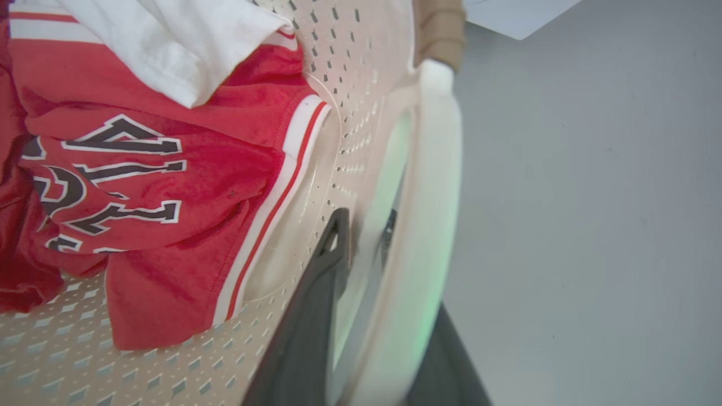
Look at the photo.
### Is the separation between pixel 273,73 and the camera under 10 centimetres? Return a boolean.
False

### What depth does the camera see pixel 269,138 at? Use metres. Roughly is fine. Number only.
0.18

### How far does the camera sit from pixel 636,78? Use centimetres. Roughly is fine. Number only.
28

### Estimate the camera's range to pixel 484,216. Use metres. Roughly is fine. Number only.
0.27

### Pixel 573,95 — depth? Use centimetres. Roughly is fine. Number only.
28

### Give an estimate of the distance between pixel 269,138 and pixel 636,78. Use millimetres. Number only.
377

